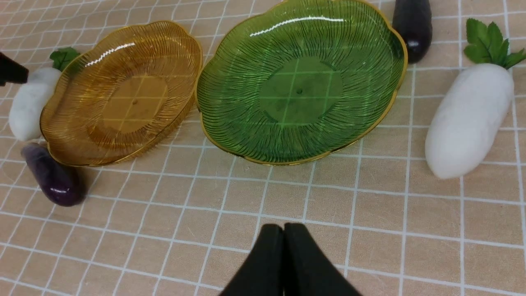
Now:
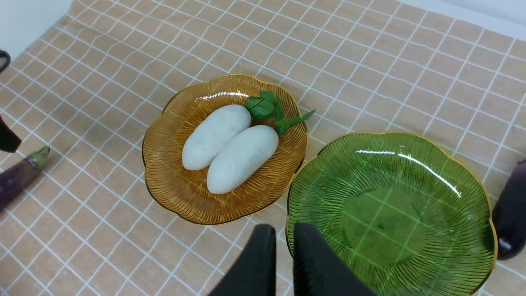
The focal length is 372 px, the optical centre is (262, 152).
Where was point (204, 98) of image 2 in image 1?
[94, 65]
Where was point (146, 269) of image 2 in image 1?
[77, 238]
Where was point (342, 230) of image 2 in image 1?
[264, 112]
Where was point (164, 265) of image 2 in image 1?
[95, 226]
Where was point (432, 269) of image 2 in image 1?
[360, 102]
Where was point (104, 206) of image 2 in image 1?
[20, 203]
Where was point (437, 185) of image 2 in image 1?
[337, 35]
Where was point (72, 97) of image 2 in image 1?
out of view
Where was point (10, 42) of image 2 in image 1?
out of view
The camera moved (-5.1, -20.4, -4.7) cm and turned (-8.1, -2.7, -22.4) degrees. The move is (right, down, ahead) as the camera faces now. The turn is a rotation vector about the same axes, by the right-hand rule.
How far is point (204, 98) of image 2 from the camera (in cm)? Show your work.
Same point in image 1: (94, 65)
Lens distortion: small
Corrected for the turn = (94, 65) rotated by (8.1, 2.7, 22.4) degrees = (163, -47)
Shift in y = -47 - 98 = -145 px
Pixels from centre = -47 - 152 = -199 px
Depth = (focal length * move down - pixels from centre * move ahead) / shift = (372 * (-20.4) - (-199) * (-4.7)) / (-145) = (-7588.8 - 935.3) / (-145) = -8524.1 / (-145) = 58.8 cm
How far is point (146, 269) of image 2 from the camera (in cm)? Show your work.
Same point in image 1: (77, 238)
Lens distortion: small
Corrected for the turn = (77, 238) rotated by (8.1, 2.7, 22.4) degrees = (91, 113)
Shift in y = 113 - 269 = -156 px
Pixels from centre = 113 - 152 = -39 px
Depth = (focal length * move down - pixels from centre * move ahead) / shift = (372 * (-20.4) - (-39) * (-4.7)) / (-156) = (-7588.8 - 183.3) / (-156) = -7772.1 / (-156) = 49.8 cm
